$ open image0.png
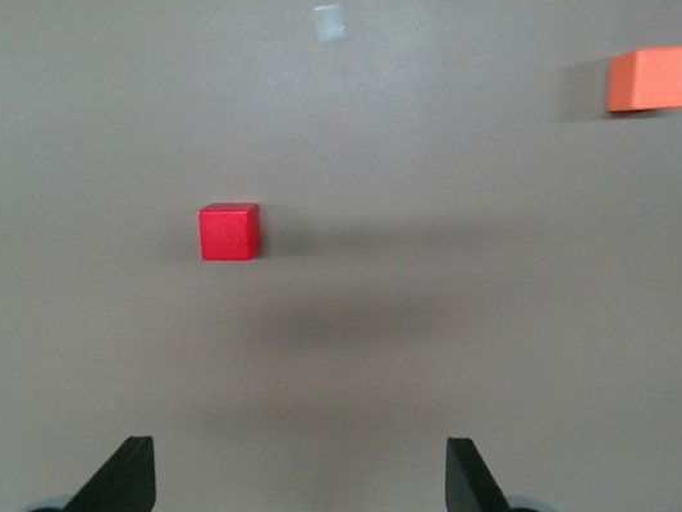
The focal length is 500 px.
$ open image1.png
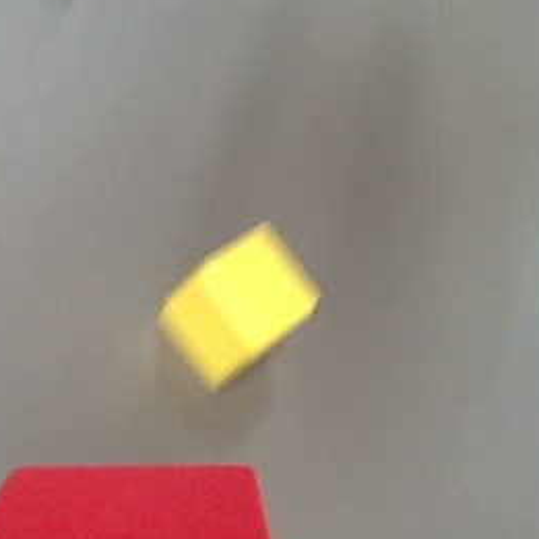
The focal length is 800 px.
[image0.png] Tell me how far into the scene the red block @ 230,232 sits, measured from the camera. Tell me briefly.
18.2 inches from the camera.
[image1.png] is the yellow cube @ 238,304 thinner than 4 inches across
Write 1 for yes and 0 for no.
1
